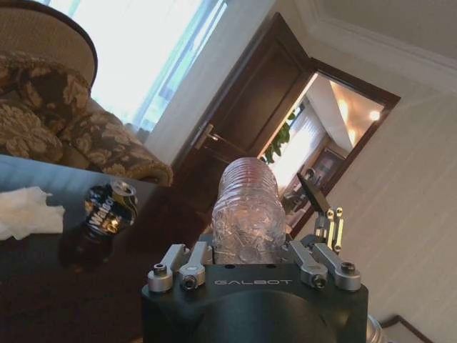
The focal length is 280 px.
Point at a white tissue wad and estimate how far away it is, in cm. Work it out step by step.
Position in the image: (26, 214)
Edge pixels: (32, 187), (32, 233)
Apparent size = 233 − 187 = 46 px
Physical size ≈ 7.6 cm
Depth = focal length × physical size / apparent size = 280 × 7.6 / 46 = 46.3 cm
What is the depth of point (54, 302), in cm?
35.0
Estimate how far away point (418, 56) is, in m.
2.362
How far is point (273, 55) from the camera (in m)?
2.349
